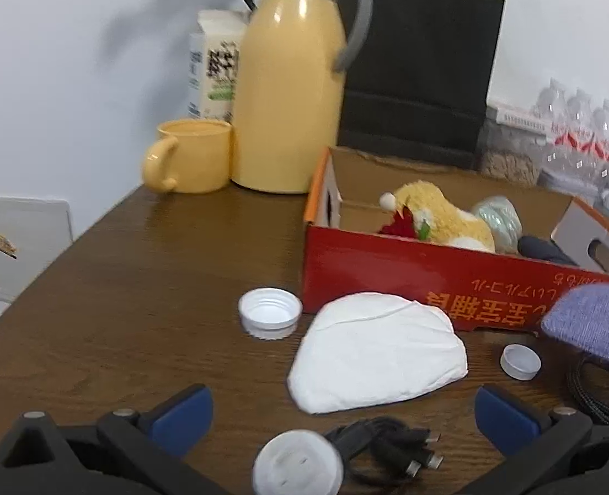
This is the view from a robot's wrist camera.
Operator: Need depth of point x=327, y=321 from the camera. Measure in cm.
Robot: The camera is 25.2cm from point x=327, y=321.
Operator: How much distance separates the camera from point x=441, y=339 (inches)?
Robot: About 9.7in.
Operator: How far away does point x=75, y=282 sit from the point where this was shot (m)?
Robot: Estimated at 0.310m.
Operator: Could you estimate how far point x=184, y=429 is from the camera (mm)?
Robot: 109mm.
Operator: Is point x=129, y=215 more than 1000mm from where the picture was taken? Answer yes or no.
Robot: no
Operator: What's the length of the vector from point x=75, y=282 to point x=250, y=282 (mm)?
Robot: Estimated: 152mm.
